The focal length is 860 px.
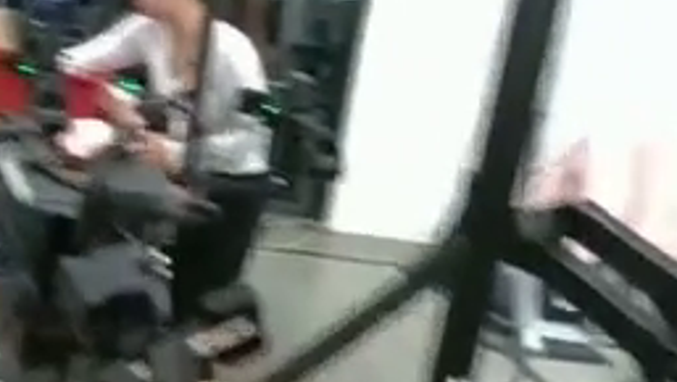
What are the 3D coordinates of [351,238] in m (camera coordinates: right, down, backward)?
(0.066, 0.303, -5.338)

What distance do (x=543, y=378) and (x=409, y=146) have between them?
2137 mm

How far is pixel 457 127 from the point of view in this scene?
17.480ft

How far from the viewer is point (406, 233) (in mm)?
5375

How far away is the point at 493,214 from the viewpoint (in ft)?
2.520

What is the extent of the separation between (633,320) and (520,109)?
0.271 metres

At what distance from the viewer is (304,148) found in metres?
2.161

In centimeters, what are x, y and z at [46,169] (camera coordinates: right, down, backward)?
(-27.3, -2.0, -77.6)

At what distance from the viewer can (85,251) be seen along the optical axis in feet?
2.018

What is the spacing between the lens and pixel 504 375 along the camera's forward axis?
3390 millimetres

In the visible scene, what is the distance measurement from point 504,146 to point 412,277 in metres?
0.138

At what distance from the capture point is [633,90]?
191.03 inches

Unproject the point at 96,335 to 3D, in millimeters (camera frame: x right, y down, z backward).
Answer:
(-167, 99, -567)

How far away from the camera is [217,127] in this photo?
2.391 meters

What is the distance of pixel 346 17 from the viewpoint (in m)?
5.323
